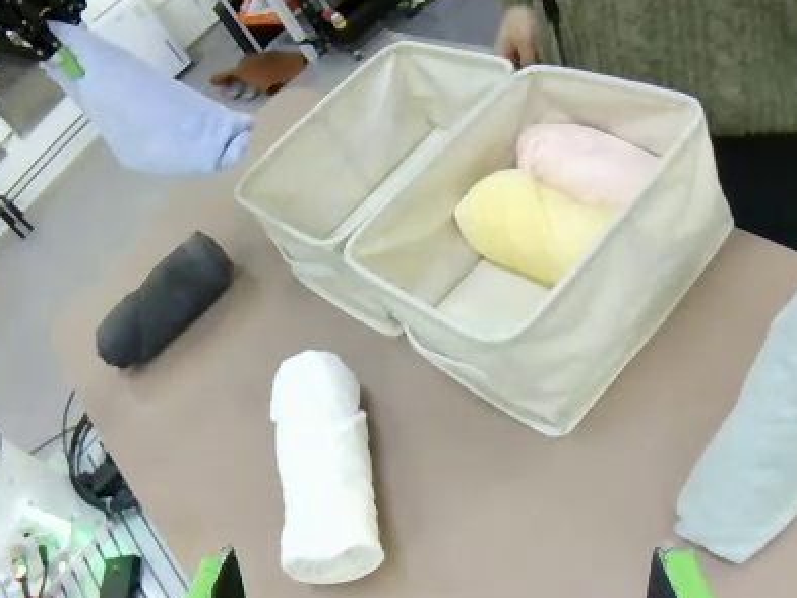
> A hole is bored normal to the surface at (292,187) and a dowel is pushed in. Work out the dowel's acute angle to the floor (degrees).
2
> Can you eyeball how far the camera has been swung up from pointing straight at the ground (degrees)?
47
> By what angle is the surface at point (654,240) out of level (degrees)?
87
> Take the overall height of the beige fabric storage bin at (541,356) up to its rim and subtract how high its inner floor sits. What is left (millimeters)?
135
